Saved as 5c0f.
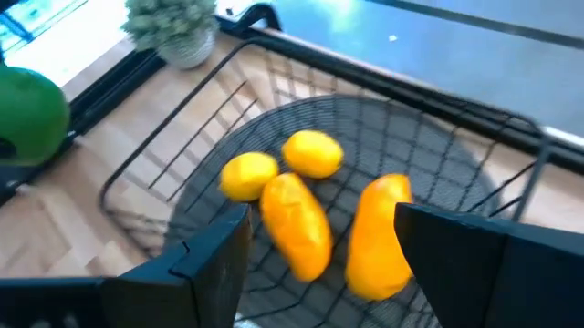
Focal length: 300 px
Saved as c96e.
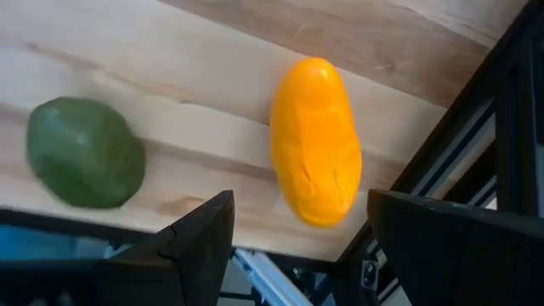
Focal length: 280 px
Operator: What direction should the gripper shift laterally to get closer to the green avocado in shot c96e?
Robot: left
